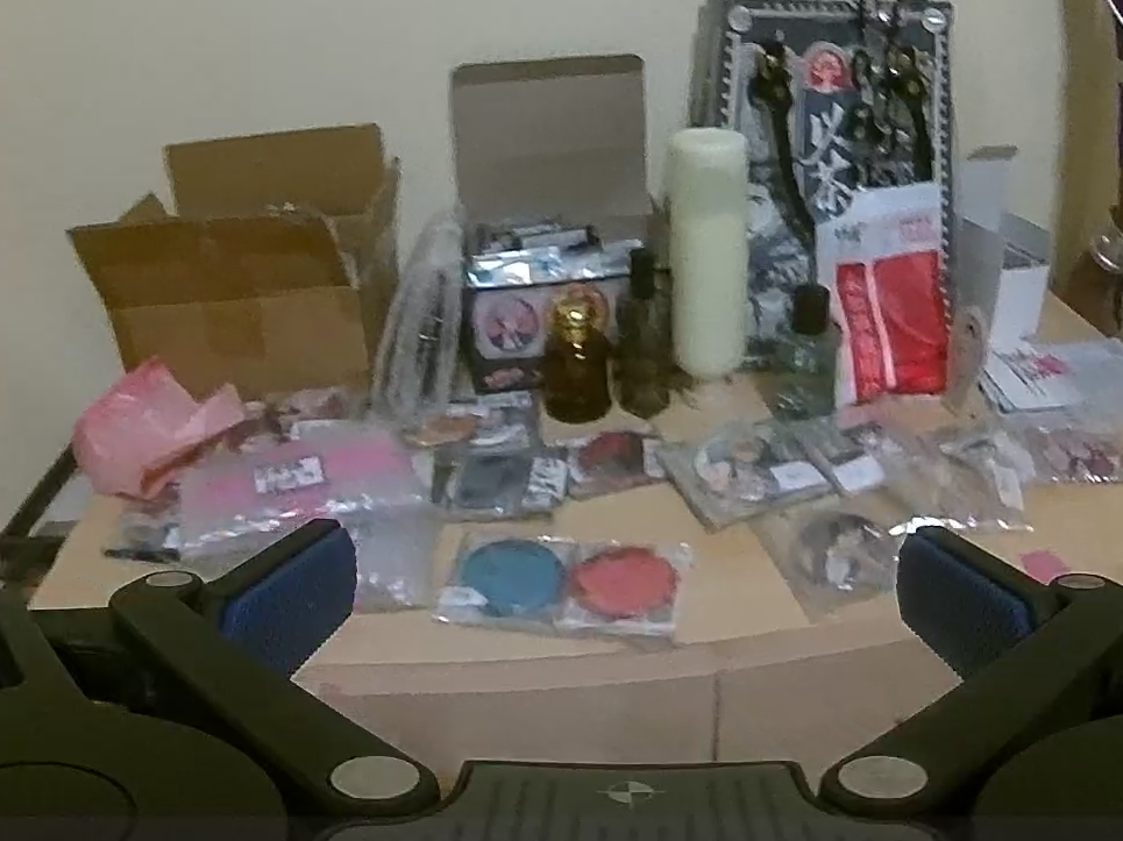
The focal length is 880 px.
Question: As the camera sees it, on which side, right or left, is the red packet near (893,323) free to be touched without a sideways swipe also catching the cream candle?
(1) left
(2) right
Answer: 2

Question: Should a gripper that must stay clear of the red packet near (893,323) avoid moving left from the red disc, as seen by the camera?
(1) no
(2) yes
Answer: 1

